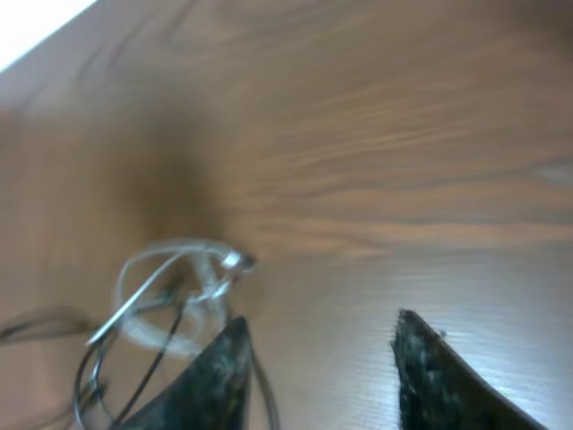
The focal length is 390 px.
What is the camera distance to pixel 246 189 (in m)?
0.371

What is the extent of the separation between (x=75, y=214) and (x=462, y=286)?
0.524 metres

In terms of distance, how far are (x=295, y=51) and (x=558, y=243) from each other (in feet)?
0.819

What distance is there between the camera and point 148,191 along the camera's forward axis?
0.465 meters

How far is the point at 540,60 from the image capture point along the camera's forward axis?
8.80 inches

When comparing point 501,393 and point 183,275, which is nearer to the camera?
point 501,393

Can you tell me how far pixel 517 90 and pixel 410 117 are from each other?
70mm

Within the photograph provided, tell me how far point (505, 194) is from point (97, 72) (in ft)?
1.705

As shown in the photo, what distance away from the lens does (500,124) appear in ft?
0.779

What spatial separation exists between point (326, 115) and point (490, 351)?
0.693 ft

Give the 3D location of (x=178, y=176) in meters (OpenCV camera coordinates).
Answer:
(-0.116, -0.042, 0.431)

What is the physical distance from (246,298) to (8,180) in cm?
58.1

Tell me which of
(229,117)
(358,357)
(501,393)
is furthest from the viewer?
(229,117)

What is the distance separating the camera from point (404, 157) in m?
0.277

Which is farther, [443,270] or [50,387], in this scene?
[50,387]

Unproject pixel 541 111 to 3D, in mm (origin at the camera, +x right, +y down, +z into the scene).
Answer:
(155, -63, 223)

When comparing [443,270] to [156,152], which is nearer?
[443,270]

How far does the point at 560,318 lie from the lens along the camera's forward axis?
0.219 meters

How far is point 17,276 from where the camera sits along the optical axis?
27.32 inches

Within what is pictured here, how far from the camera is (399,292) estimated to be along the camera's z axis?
0.920 ft

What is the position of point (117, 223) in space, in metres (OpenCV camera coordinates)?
(-0.212, 0.011, 0.506)

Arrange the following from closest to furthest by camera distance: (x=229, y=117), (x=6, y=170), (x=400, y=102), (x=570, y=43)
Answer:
(x=570, y=43)
(x=400, y=102)
(x=229, y=117)
(x=6, y=170)

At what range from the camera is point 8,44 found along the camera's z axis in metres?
0.636
